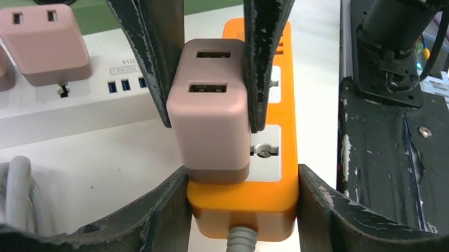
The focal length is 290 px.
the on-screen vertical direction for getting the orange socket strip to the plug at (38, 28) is up
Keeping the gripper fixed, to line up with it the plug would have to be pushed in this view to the right.
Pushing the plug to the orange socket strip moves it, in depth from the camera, closer
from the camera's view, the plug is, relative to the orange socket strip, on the left.
